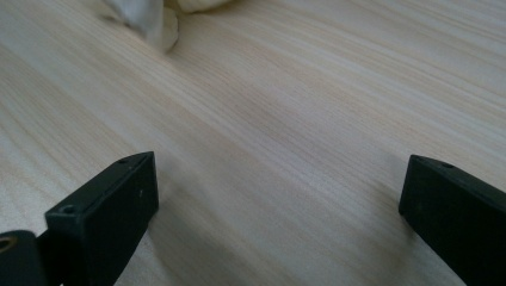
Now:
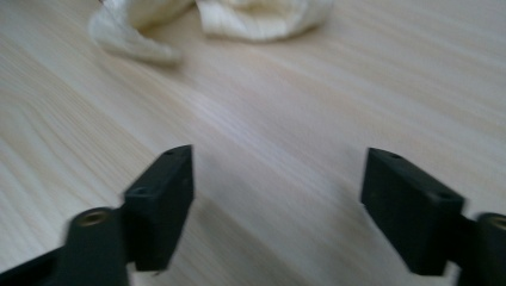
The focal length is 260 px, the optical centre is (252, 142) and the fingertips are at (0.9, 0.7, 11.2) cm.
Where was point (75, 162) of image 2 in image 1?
[37, 151]
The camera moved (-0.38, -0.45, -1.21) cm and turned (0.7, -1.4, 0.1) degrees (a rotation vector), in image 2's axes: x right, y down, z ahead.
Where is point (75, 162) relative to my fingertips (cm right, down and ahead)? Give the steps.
Same point in image 1: (37, 151)
Lens distortion: small
With the camera's turn undone = (37, 151) rotated by (-0.7, 1.4, -0.1) degrees = (47, 154)
Disparity in x = 47 - 75 = -28 px
Pixels from centre = 47 - 252 = -205 px
Depth = (focal length * move right - pixels from centre * move ahead) / disparity = (260 * (-0.38) - (-205) * (-1.21)) / (-28) = (-98.8 - 248.05) / (-28) = -346.85 / (-28) = 12.4 cm
Right of the camera = (x - centre x) * depth / focal length = (75 - 252) * 12.4 / 260 = -8.4 cm
Down from the camera = (y - centre y) * depth / focal length = (162 - 142) * 12.4 / 260 = 1.0 cm
From the fingertips = (right, down, depth) - fingertips = (-8.4, 1.0, 12.4) - (0.9, 0.7, 11.2) = (-9.3, 0.3, 1.2) cm
Between the fingers? no
